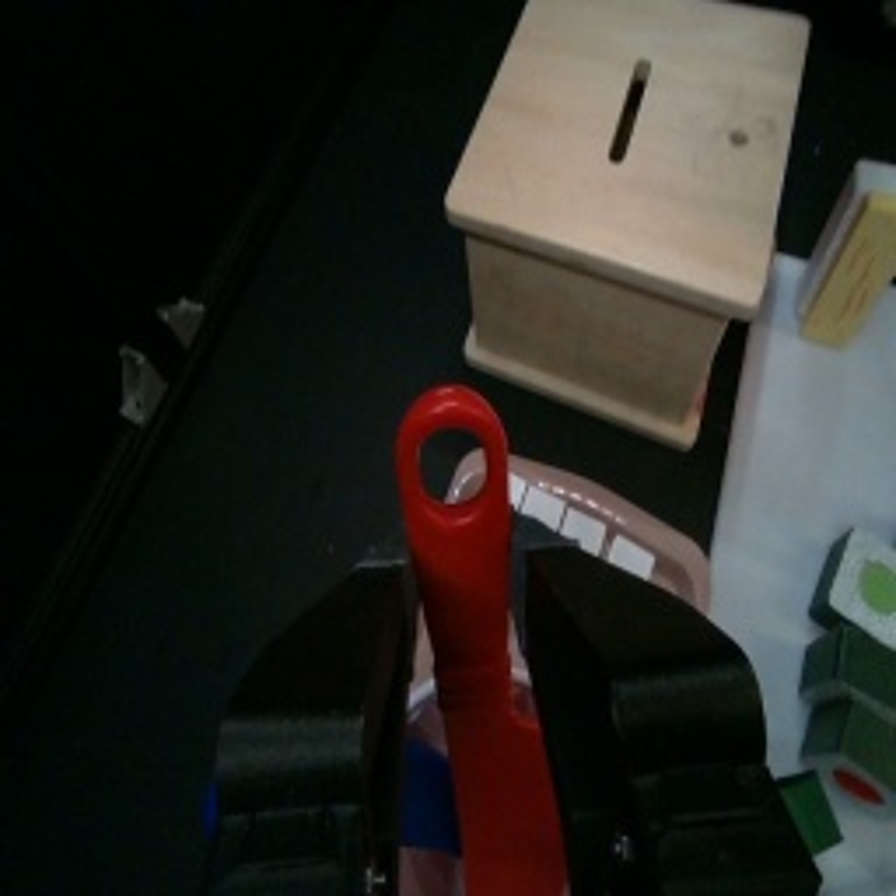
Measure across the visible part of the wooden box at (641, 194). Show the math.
Real size ≈ 13.9 cm
Endpoints: (477, 130), (770, 244)
Apparent size = √((770 - 477)² + (244 - 130)²) = 314 px
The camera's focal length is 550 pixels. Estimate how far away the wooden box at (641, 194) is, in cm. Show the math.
Distance = focal length × real size / apparent size = 550 × 13.9 / 314 = 24.3 cm
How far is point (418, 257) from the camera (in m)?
0.379
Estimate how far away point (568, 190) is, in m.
0.253
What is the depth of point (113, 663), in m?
0.313
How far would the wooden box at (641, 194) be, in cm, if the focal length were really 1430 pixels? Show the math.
Distance = focal length × real size / apparent size = 1430 × 13.9 / 314 = 63.3 cm
